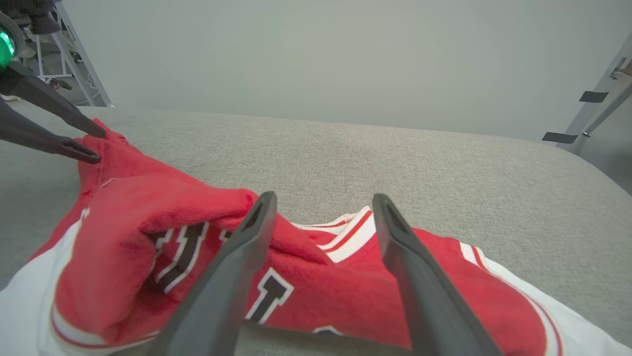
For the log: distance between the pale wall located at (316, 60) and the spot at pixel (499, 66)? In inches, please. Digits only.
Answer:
13.7
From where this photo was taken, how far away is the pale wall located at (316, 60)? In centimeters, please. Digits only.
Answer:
50.4
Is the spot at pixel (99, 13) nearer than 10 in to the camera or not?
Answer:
no
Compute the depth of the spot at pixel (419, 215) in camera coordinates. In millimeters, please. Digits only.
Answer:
211
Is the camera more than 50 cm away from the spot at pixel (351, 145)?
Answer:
no
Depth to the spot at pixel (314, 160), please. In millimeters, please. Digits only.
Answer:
276
